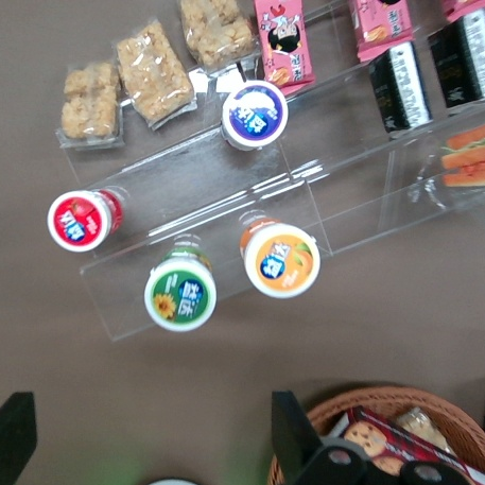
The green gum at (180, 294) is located 6.2 in from the end effector's fingertips.
